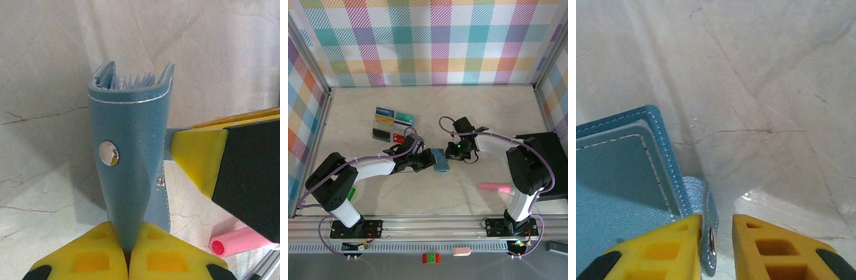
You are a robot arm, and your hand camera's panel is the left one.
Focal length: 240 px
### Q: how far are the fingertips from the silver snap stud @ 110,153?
4.3 cm.

